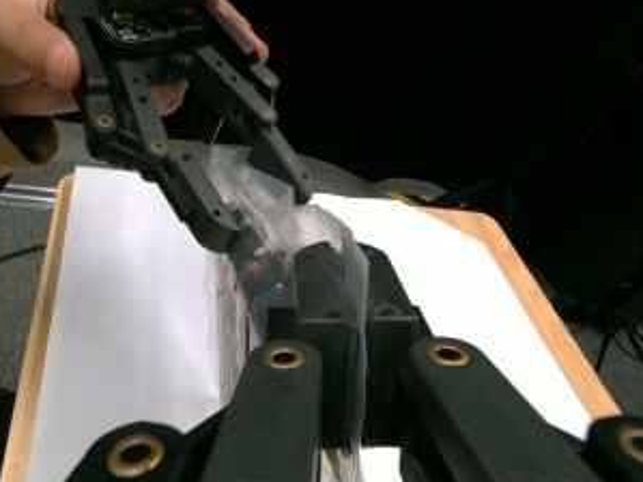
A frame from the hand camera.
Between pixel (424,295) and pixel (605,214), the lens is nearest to pixel (424,295).
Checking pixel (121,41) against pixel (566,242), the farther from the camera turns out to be pixel (566,242).
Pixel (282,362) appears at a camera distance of 71 millimeters.
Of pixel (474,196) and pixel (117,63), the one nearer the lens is pixel (117,63).
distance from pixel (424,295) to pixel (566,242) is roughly 1297 millimeters
